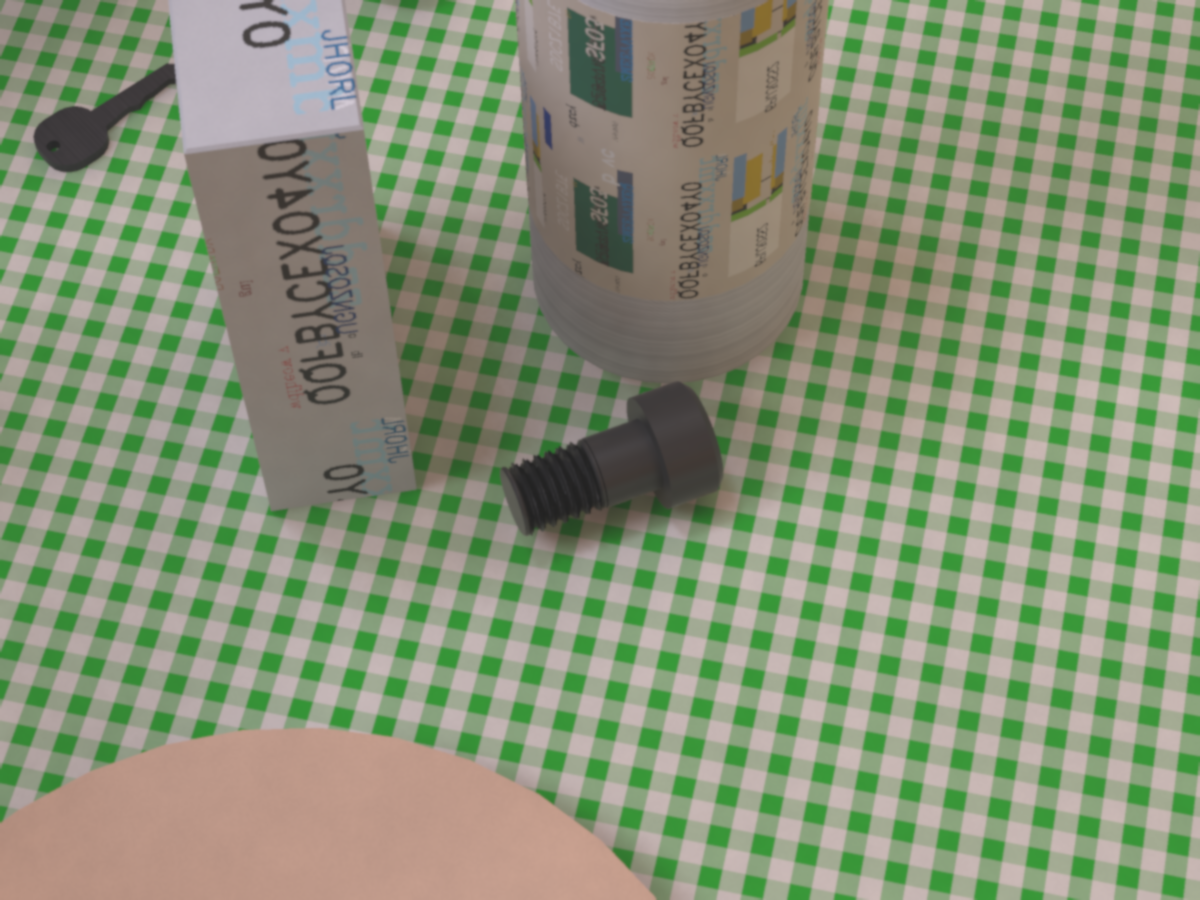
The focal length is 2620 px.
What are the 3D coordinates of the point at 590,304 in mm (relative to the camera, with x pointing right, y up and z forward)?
(-3, 39, 695)

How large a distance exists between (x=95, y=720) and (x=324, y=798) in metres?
0.07

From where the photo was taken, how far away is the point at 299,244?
59.8 cm

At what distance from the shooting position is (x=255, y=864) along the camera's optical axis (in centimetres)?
63.6

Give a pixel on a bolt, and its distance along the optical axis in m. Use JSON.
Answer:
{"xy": [621, 463], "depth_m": 0.675}

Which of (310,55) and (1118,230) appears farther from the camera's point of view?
(1118,230)

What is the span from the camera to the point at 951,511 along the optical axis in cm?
69.4

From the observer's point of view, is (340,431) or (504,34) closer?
(340,431)

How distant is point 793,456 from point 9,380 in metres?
0.22

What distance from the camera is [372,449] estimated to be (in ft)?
2.23

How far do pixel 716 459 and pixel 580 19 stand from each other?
0.434ft

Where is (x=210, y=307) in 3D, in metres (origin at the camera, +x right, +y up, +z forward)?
(-0.109, 0.040, 0.731)

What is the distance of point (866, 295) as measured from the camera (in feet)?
2.40

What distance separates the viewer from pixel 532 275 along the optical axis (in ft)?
2.41

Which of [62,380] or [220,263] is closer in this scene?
[220,263]

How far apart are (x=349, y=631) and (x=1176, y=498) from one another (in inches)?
8.71

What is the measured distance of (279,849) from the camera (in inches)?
25.06

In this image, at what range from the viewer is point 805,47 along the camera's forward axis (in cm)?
62.0
